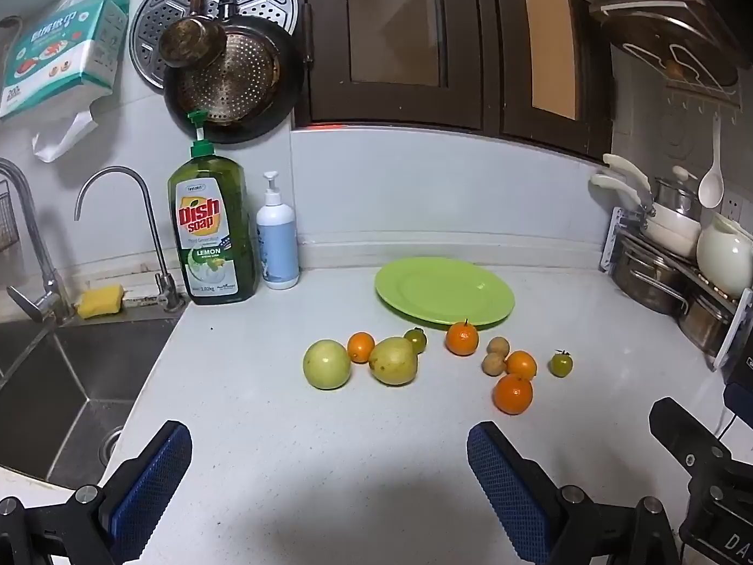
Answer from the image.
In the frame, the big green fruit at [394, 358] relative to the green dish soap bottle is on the right.
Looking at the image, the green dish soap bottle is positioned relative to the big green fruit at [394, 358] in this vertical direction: up.
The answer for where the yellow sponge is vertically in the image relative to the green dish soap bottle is down.
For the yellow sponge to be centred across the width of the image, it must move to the right.
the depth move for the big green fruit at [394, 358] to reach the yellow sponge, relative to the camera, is farther
